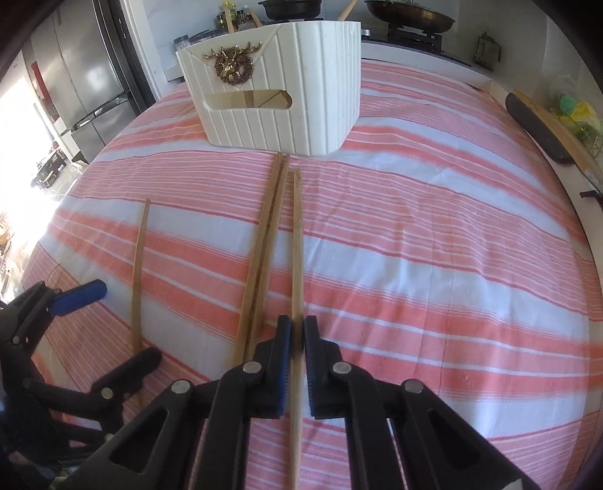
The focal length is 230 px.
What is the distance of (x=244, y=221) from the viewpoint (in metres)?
0.17

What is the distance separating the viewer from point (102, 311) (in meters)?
0.14

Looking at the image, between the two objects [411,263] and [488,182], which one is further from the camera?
[488,182]

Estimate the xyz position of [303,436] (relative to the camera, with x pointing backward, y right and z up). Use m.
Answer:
(-0.095, 0.003, -0.091)

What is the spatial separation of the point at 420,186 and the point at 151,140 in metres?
0.37

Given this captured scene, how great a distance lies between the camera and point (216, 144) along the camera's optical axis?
0.22 m

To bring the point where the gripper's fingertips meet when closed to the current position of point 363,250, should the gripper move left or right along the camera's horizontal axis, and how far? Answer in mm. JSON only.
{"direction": "right", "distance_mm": 41}

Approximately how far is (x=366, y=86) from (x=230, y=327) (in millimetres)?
389

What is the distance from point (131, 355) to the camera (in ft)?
0.40

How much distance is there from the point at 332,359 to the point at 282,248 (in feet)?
0.28

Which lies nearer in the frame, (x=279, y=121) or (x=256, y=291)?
(x=256, y=291)

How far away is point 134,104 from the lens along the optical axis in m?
0.58

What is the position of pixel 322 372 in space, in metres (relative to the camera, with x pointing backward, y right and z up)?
(-0.074, 0.009, -0.039)

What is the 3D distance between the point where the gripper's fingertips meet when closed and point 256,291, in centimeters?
3.2

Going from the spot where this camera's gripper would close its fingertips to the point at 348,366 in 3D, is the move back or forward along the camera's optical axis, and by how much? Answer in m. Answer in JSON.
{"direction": "back", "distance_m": 0.055}

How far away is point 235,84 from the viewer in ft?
0.48

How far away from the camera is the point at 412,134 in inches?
8.02

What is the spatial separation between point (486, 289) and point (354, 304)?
0.10 m

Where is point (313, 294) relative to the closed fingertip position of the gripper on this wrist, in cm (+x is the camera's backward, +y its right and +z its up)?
(-0.4, 0.8, 1.7)

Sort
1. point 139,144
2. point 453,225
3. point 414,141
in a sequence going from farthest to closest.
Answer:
point 139,144 > point 414,141 > point 453,225

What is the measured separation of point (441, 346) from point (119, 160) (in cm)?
45.3

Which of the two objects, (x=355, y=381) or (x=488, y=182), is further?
(x=488, y=182)

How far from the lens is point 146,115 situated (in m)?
0.36

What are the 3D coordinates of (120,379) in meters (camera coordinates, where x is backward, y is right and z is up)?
(-0.088, -0.099, -0.066)

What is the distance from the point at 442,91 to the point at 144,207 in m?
0.53

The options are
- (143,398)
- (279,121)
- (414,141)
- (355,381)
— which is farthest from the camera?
(414,141)

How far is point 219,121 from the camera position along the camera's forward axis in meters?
0.19
